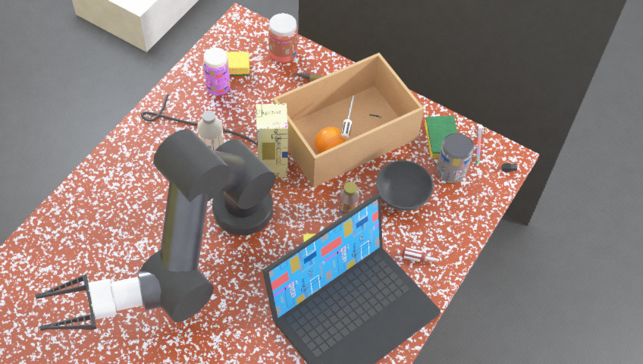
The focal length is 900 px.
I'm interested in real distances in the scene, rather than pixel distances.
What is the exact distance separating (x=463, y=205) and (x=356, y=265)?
1.027 feet

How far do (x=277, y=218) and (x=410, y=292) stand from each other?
1.161 ft

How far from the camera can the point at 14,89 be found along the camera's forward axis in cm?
332.9

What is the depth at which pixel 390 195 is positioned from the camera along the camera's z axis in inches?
84.49

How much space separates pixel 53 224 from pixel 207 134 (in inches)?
16.03

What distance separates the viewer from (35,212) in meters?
2.091

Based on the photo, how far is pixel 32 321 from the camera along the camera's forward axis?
6.369 ft

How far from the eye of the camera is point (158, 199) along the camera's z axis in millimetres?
2123

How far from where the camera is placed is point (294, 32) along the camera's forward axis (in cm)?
229.4

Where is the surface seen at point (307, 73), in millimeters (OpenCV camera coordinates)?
(-36, -278, 2329)

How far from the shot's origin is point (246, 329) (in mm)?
1949

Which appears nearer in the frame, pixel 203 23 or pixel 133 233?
pixel 133 233

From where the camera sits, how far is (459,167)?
6.952 ft

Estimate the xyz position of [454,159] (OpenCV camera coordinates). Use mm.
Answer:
(308, -52, 2092)

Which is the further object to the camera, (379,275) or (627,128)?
(627,128)

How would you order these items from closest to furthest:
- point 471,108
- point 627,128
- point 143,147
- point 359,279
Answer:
point 359,279
point 143,147
point 471,108
point 627,128

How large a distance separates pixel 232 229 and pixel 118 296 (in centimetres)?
35.3

